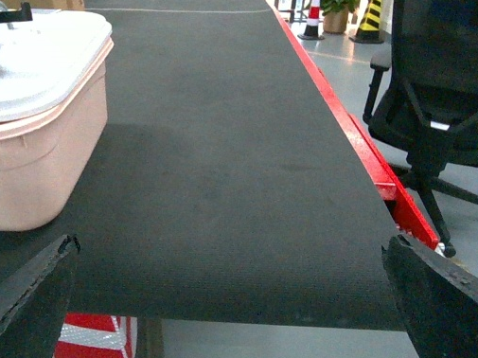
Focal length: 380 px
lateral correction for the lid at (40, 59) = left
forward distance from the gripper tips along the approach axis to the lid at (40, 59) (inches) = 14
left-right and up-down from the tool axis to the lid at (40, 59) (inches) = left 7 and down 2
